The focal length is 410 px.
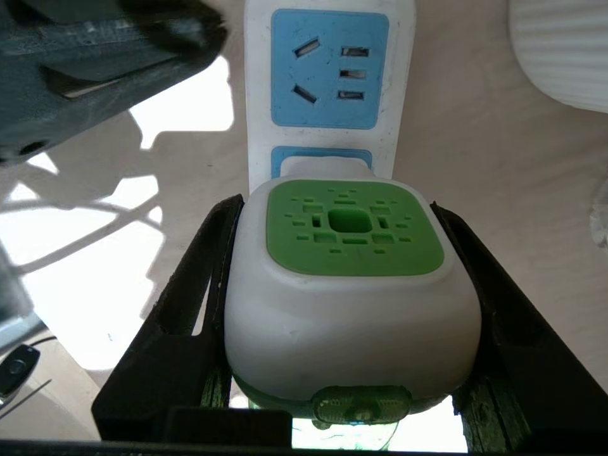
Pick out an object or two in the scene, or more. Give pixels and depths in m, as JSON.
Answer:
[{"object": "power strip", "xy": [330, 76], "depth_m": 0.131}, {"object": "small key fob", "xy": [9, 377], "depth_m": 0.387}]

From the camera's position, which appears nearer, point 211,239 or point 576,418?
point 576,418

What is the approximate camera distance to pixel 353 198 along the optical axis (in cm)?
9.7

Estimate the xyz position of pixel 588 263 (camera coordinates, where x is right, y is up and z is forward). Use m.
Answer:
(0.165, -0.020, 0.236)

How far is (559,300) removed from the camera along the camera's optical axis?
0.805 ft

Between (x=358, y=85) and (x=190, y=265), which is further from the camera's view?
(x=358, y=85)

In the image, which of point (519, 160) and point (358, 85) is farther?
point (519, 160)

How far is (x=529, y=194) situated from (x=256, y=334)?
0.195 metres

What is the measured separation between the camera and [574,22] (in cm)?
13.6

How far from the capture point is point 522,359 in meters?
0.071

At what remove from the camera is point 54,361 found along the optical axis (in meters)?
1.112

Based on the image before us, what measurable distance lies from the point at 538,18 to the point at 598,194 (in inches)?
4.45

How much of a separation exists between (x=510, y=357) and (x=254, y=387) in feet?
0.150

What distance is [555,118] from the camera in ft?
0.656

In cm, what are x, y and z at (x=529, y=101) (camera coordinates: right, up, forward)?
(10.8, 6.0, 19.5)

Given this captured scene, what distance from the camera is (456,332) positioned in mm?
74

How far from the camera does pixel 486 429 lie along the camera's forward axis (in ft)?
0.245

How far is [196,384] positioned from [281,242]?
31 millimetres
